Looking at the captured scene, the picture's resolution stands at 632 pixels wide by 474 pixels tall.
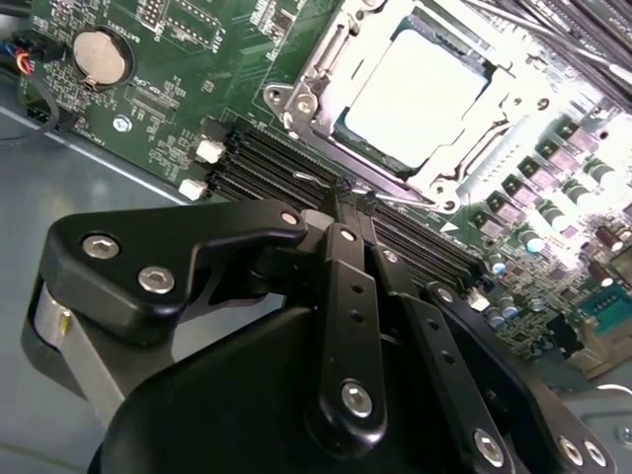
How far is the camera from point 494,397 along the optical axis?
9.4 centimetres

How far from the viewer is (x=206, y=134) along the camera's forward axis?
0.156 meters

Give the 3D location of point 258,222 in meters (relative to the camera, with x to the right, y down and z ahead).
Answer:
(-0.015, -0.003, 0.103)

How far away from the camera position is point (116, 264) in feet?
0.232

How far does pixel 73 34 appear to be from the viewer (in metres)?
0.153

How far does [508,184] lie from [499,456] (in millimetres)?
140

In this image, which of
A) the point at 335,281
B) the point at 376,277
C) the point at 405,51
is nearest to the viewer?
the point at 335,281

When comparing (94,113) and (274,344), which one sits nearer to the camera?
(274,344)

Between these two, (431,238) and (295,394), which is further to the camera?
(431,238)

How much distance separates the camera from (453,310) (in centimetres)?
11.2

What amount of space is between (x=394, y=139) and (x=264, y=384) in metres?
0.122

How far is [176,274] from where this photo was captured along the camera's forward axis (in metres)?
0.075

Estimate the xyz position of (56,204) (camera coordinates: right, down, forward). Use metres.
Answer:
(-0.097, -0.011, 0.146)

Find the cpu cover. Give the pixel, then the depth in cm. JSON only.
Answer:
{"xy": [326, 69], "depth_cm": 15.0}

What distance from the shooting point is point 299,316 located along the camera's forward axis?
8.6cm

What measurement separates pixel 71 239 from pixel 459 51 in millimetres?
142

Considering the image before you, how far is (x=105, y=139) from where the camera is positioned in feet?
0.580

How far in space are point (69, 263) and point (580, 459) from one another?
102mm
